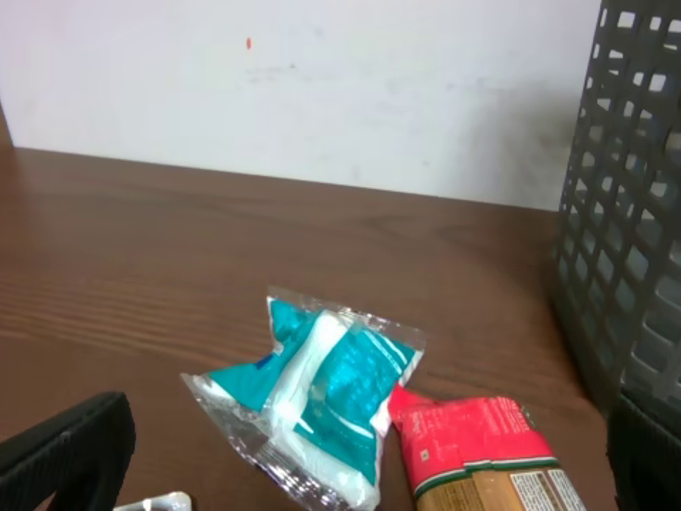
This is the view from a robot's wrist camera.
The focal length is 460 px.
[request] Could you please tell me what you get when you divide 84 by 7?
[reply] Dividing 84 by 7 gives 12.
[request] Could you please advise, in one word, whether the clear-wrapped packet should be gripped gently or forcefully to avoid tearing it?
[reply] Gently
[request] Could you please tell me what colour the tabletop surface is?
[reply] The tabletop surface is dark brown.
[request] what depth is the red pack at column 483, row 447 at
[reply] Estimated at 9.5 in.
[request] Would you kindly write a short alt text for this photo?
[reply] Two wrapped packets lie on a wooden surface near a dark perforated basket, with gripper fingers at the edges.
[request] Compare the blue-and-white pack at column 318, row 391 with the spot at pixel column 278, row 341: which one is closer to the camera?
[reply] It's the blue-and-white pack at column 318, row 391.
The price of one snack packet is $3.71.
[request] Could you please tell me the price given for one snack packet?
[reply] It is $3.71.
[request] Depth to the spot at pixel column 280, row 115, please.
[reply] It's roughly 23.0 in from the lens.
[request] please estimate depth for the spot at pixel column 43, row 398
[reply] Estimated at 11.6 in.
